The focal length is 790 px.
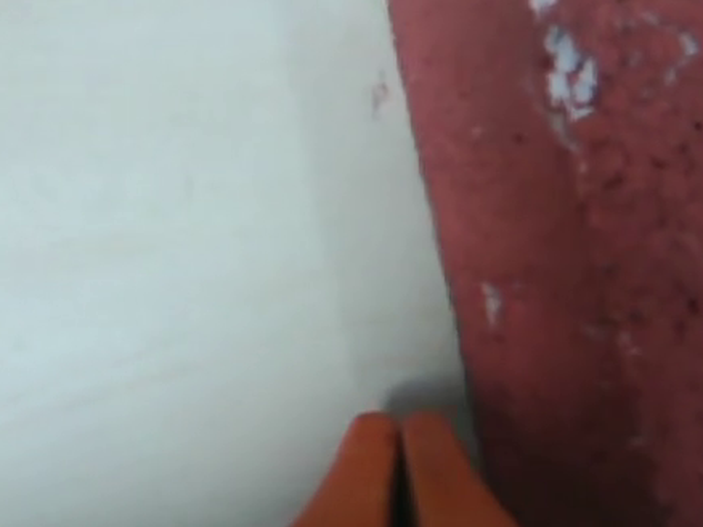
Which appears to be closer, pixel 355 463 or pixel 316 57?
pixel 355 463

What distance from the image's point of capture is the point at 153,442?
12.7 cm

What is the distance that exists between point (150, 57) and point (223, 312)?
0.141 ft

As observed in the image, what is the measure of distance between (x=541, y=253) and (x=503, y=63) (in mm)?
26

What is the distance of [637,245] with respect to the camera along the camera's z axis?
9.1 cm

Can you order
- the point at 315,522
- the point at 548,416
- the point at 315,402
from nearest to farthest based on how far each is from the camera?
1. the point at 315,522
2. the point at 548,416
3. the point at 315,402

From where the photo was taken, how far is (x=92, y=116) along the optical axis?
0.419 feet

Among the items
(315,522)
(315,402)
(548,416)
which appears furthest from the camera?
(315,402)

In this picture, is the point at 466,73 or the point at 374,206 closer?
the point at 466,73

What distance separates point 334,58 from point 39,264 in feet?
0.192

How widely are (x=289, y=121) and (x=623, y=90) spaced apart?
0.198ft

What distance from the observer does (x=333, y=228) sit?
0.444 ft

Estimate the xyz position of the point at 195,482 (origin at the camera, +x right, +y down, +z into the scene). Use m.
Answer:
(-0.025, 0.035, 0.129)

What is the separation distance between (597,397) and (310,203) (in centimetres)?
5.9

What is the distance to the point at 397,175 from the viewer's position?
0.138 metres

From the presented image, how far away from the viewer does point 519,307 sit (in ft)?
0.372

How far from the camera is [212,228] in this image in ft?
0.430

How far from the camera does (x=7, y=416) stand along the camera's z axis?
12.3 cm

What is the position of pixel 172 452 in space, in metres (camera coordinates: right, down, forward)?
(-0.028, 0.030, 0.128)

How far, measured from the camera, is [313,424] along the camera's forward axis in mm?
133

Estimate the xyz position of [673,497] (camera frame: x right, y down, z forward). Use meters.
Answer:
(0.038, 0.028, 0.092)

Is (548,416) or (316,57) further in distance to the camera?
(316,57)

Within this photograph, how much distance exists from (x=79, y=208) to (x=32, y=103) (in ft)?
0.057
